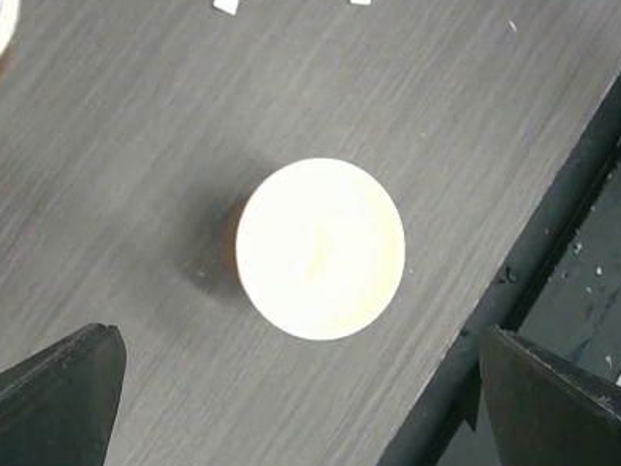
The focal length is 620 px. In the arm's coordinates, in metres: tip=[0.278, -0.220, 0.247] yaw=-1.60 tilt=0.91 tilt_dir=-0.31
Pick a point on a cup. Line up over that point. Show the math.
Cup: at (316, 259)
Spot straight below the gripper: (172, 288)
Offset right in the image ~ 0.090 m
Offset up in the image ~ 0.018 m
Image right, in the arm's axes = (cos(yaw), sin(yaw)) = (cos(-1.60), sin(-1.60)) = (-0.029, -1.000)
Image up, in the arm's axes = (-sin(yaw), cos(yaw)) = (1.000, -0.029)
Move = offset right * image right + offset up * image up = 0.090 * (-0.029, -1.000) + 0.018 * (1.000, -0.029) = (0.015, -0.091) m
Target = tip + move = (0.278, -0.220) + (0.015, -0.091) = (0.293, -0.311) m
Length of the move = sqrt(0.015**2 + (-0.091)**2) = 0.092 m
Lined up before moving (within 0.02 m)? 0.092 >= 0.02, so no
